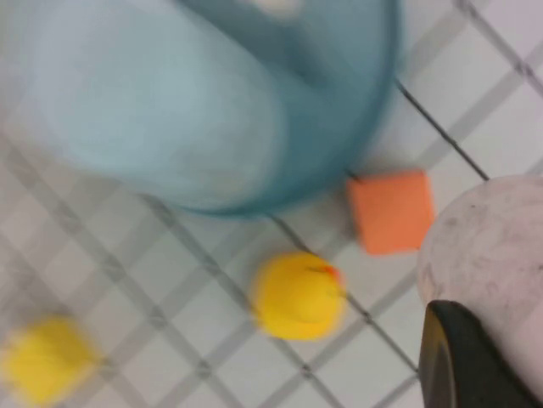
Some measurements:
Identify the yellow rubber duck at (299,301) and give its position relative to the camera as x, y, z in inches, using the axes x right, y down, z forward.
(0.5, 1.9, 10.7)
